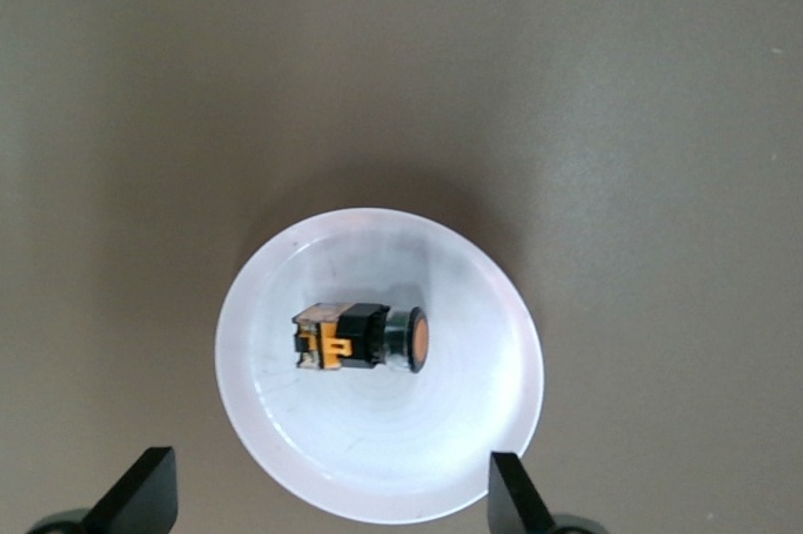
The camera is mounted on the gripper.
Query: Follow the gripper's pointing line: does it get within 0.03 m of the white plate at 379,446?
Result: No
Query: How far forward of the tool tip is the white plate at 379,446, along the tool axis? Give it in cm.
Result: 15.1 cm
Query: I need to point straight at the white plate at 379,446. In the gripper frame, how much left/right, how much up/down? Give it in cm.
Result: Right 1.6 cm, down 6.5 cm
